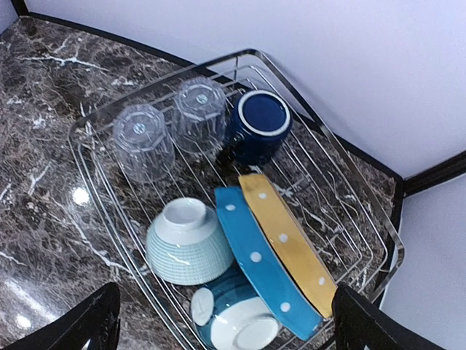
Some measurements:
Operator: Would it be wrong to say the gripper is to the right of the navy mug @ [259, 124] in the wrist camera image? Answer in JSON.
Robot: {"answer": "yes"}
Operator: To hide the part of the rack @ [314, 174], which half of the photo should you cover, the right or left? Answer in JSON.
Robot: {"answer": "right"}
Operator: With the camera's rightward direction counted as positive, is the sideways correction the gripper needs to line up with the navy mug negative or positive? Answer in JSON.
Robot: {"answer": "positive"}
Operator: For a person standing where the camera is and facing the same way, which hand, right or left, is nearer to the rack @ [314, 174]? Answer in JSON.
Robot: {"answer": "right"}
